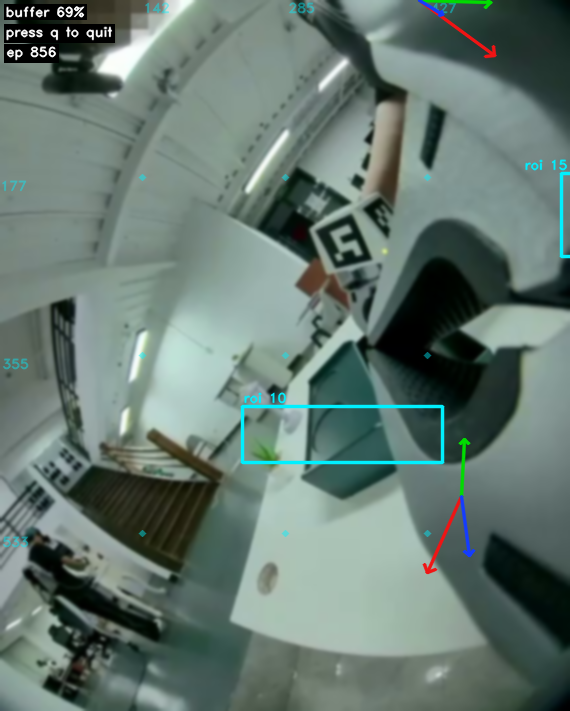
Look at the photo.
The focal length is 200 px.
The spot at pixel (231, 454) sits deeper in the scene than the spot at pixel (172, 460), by 0.44m.
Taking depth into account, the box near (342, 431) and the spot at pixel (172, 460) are 3.61m apart.
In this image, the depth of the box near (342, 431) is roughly 0.26m.
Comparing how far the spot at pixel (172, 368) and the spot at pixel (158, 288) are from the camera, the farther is the spot at pixel (172, 368).
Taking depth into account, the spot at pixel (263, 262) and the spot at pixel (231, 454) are 3.15m apart.
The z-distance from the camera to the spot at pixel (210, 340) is 3.06m.
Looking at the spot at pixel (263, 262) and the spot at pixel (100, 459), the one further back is the spot at pixel (100, 459).
